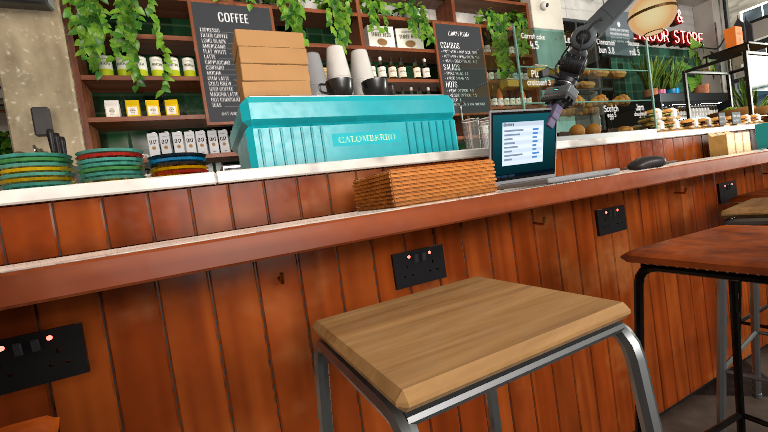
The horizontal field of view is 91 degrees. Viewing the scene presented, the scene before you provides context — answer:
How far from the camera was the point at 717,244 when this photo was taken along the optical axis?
744 mm

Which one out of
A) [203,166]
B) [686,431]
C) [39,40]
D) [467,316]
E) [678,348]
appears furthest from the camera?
[39,40]

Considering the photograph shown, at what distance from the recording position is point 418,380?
0.364 metres

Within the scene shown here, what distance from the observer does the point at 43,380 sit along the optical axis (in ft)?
2.038

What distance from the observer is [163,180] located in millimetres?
876

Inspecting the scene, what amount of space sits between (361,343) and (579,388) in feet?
3.375

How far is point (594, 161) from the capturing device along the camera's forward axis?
1572 millimetres

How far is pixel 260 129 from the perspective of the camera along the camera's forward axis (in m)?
1.063

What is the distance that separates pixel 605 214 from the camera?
4.114 feet

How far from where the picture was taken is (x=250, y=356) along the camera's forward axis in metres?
0.770

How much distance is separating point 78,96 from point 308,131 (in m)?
2.614

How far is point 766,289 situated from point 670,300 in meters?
0.781

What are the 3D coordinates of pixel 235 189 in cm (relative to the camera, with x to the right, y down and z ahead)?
(-37.8, -6.7, 96.2)

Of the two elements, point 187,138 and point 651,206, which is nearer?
point 651,206

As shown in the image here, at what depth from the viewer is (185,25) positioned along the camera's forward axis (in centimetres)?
331.1

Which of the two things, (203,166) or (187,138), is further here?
(187,138)

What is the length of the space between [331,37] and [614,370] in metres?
3.765

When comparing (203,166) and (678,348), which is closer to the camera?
(203,166)

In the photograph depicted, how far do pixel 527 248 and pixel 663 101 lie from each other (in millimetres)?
5412

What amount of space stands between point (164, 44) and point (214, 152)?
93.0cm

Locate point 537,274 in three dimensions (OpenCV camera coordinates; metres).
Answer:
(0.456, 0.174, 1.124)

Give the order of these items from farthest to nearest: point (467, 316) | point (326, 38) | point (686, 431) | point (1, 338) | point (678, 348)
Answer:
point (326, 38)
point (678, 348)
point (686, 431)
point (1, 338)
point (467, 316)

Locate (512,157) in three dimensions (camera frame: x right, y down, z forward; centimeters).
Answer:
(39.8, -18.1, 117.1)
